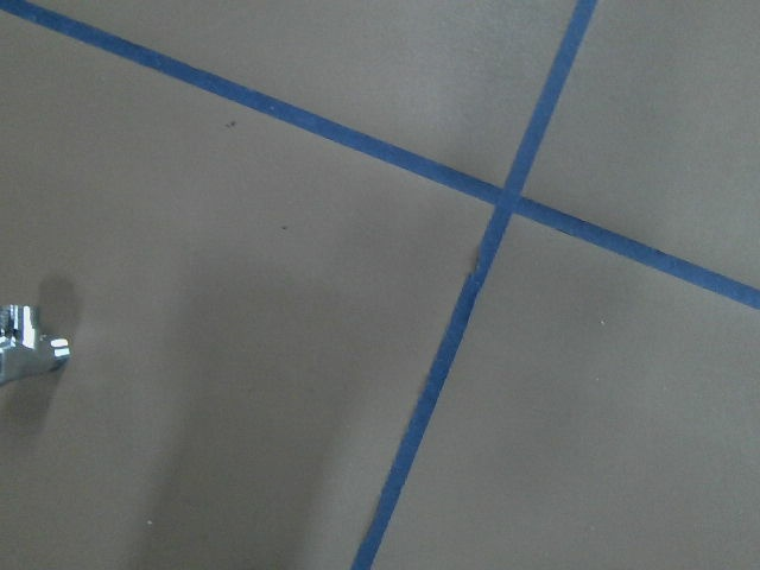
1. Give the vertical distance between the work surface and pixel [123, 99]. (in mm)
about 0 mm
